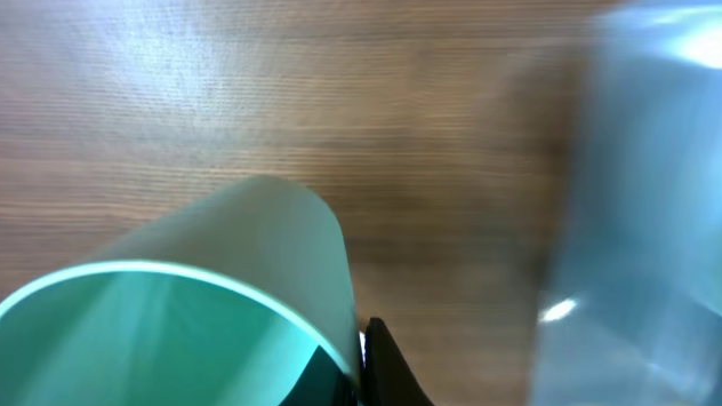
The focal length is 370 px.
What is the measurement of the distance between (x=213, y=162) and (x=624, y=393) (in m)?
0.302

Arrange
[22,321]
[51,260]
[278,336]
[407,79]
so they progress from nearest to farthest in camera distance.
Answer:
[22,321] → [278,336] → [407,79] → [51,260]

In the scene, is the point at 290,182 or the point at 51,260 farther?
the point at 51,260

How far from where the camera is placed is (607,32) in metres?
0.176

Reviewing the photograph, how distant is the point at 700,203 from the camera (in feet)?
0.670

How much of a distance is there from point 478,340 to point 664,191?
0.444ft

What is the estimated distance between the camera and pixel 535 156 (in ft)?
0.641

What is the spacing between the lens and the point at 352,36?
176 mm

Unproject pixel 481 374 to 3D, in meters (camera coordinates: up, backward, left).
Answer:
(-0.113, -0.242, -0.079)

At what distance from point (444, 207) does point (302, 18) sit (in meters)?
0.119

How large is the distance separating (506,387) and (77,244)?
0.279 meters

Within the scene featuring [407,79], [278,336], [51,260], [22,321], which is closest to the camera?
[22,321]

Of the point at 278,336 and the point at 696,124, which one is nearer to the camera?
the point at 278,336

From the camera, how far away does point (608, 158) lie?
0.195 meters

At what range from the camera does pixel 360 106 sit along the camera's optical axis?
18.6 centimetres

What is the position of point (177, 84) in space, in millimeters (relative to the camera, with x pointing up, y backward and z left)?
(58, -182, 90)

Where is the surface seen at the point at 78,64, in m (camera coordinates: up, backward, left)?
(0.067, -0.178, 0.137)

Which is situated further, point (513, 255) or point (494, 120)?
point (513, 255)

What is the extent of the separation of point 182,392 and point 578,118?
210mm

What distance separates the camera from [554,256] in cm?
21.4

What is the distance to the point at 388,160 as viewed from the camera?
0.641 ft

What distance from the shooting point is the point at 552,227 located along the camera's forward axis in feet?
0.684

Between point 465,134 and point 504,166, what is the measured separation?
0.092 feet
